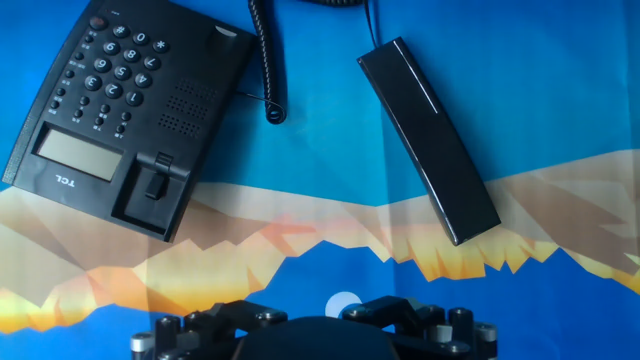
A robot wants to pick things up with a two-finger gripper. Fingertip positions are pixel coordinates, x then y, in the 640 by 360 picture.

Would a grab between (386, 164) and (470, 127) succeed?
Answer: Yes

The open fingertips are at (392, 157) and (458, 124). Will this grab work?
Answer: Yes

